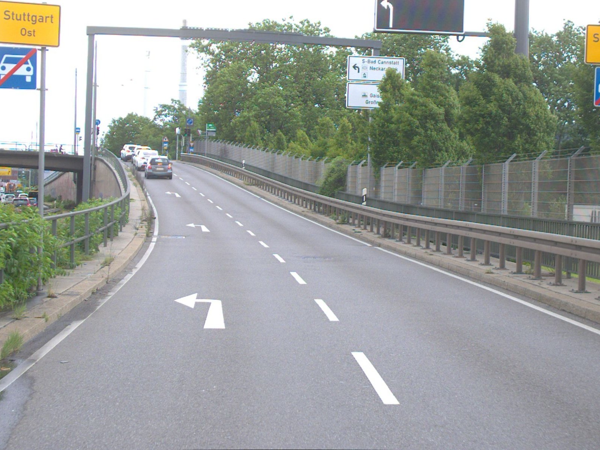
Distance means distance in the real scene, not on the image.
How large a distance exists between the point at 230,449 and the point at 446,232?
2694 cm

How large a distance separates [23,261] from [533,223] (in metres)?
12.6

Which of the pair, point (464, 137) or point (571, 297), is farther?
point (464, 137)

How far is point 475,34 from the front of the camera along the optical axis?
1326 inches

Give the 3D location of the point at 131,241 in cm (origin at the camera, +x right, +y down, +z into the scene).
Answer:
(-427, 42, 3255)

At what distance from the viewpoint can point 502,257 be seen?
2843cm

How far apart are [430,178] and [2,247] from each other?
25358 millimetres

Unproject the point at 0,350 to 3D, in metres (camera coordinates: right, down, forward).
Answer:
(-2.73, 1.14, 11.67)

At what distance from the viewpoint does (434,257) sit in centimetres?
2904

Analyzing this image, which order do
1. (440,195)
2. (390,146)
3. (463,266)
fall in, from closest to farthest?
1. (463,266)
2. (440,195)
3. (390,146)

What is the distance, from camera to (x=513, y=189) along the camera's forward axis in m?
28.3

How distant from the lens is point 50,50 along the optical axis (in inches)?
705

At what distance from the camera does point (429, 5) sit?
33.8 m

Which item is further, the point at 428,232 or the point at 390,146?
the point at 390,146

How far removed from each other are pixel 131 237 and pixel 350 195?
785 inches

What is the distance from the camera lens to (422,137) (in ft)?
124

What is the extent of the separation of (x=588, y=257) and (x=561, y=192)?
18.8 ft

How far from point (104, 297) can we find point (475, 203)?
51.3 feet

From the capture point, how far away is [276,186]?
74.6 meters

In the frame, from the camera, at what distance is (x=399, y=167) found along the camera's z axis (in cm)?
4540

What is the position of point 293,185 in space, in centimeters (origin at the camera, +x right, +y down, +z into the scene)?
(-32, -201, 6655)

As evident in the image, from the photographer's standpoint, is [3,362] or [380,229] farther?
[380,229]

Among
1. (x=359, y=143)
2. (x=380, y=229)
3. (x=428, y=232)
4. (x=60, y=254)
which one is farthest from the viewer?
(x=359, y=143)
